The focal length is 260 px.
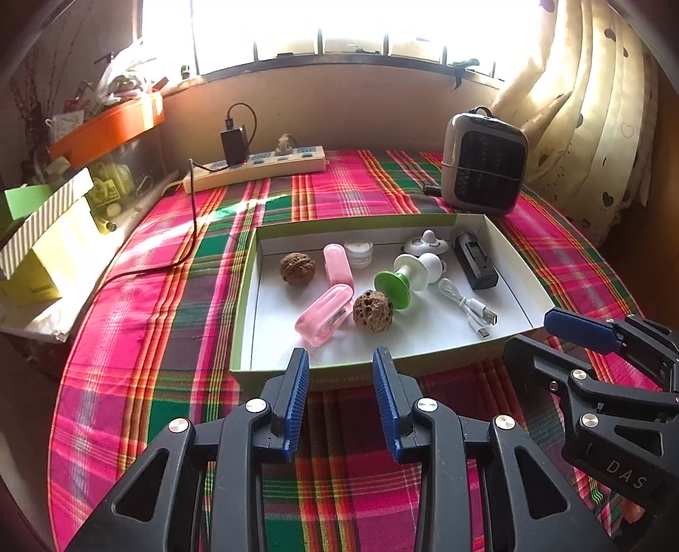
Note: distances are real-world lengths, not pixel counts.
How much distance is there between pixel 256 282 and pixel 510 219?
0.346 m

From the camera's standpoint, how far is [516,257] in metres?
0.202

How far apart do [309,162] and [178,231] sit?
22.9 cm

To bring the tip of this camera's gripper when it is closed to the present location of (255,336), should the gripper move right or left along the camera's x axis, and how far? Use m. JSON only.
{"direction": "left", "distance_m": 0.062}

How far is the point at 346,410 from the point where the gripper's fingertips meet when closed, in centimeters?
4.7

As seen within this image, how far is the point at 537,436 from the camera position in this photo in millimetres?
124

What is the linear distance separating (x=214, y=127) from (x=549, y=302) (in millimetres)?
651

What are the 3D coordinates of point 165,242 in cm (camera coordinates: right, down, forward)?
(-22.3, -5.9, 27.9)

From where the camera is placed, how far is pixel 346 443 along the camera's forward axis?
0.137m

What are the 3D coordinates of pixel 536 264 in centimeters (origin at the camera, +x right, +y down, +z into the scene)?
(23.4, -2.9, 24.6)

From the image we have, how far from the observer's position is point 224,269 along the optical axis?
0.242m

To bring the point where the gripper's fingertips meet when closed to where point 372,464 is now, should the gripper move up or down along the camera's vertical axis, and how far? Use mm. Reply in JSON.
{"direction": "down", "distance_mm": 68}

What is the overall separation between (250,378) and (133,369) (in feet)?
0.423

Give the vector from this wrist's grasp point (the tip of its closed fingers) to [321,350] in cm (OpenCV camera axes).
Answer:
(-1.2, 0.8, 4.9)

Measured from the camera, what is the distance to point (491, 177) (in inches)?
10.61

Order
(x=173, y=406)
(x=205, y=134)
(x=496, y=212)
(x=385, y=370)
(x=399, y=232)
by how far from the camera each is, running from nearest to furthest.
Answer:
(x=385, y=370), (x=173, y=406), (x=399, y=232), (x=496, y=212), (x=205, y=134)

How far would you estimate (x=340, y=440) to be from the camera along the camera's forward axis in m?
0.139

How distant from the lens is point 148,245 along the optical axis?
0.916 feet

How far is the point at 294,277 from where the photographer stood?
0.208 m

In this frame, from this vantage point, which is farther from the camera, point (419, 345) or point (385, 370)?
point (419, 345)

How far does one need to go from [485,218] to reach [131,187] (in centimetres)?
59.9

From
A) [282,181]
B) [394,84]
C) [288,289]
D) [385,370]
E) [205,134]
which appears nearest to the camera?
[385,370]

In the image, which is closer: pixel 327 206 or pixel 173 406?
pixel 173 406

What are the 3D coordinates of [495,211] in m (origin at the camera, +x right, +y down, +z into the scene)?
(0.211, -0.105, 0.300)

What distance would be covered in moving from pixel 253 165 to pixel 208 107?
0.810 ft

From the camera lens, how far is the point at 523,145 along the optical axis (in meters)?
0.230
